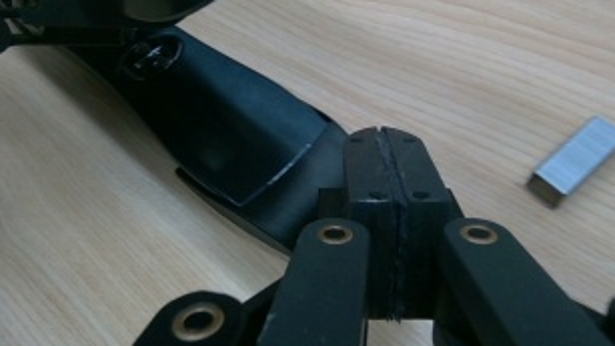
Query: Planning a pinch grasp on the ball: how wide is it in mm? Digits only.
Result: Ball not found.
Query: Locate a tape measure and estimate the distance from the camera (mm).
Result: Tape measure not found.
Query: How wide is the staple strip, for grasping purposes in mm? Digits only.
Result: 13
